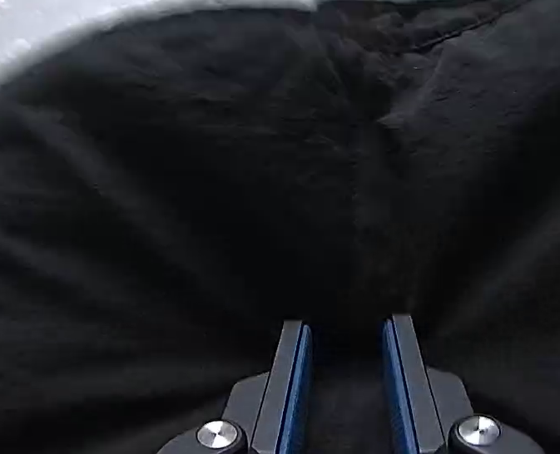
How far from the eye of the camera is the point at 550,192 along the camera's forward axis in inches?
4.38

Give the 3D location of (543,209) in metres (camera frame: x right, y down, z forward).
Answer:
(0.062, -0.004, 0.111)

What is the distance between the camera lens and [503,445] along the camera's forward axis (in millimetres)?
68

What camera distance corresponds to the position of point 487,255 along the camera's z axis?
116mm

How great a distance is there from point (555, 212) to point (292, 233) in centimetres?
6.6

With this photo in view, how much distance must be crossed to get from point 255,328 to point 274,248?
0.070ft

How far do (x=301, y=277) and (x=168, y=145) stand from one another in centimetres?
5.3

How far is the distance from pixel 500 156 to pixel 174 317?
0.09 meters

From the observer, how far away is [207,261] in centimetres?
13.7

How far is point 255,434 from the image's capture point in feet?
0.26

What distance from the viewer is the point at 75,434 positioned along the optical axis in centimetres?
12.5

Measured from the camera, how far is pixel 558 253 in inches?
4.31

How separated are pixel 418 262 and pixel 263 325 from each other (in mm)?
43

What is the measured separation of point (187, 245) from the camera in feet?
0.46

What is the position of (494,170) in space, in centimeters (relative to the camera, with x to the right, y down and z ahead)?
(5.1, -1.3, 11.6)

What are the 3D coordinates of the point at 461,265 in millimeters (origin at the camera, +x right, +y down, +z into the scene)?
(43, 9, 117)

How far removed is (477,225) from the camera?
0.12 meters
